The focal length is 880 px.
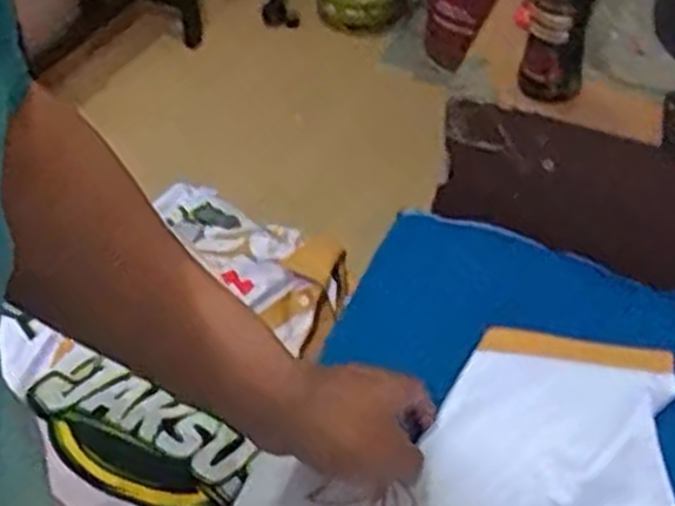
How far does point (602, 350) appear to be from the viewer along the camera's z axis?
0.687 m

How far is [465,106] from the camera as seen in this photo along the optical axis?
2.464 feet

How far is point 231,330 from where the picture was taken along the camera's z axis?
49.6cm

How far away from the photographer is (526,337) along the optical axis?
27.08 inches

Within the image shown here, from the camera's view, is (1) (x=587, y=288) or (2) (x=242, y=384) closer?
(2) (x=242, y=384)

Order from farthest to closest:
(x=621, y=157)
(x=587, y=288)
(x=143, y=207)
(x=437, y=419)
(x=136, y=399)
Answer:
(x=136, y=399) > (x=587, y=288) > (x=621, y=157) > (x=437, y=419) > (x=143, y=207)

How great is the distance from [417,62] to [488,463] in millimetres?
1877

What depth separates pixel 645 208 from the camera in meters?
0.714

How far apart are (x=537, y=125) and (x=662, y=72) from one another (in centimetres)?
15.2

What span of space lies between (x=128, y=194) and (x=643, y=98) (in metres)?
0.458

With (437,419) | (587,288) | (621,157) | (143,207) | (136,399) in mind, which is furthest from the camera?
(136,399)

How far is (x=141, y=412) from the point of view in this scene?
0.940 metres

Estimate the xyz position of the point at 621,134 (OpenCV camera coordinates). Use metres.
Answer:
(0.236, -0.098, 0.709)

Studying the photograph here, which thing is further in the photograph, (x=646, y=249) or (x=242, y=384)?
(x=646, y=249)

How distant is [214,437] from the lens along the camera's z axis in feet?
3.028

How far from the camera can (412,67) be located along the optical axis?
2.338 metres

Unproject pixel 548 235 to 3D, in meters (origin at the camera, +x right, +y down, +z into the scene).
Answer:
(0.189, -0.016, 0.774)

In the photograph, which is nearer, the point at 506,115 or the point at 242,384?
the point at 242,384

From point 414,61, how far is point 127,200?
1.972 m

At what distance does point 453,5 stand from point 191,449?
69.71 inches

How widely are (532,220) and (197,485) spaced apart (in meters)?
0.421

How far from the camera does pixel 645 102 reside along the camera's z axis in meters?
0.730

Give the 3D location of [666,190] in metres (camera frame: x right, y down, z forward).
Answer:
(0.268, -0.051, 0.696)
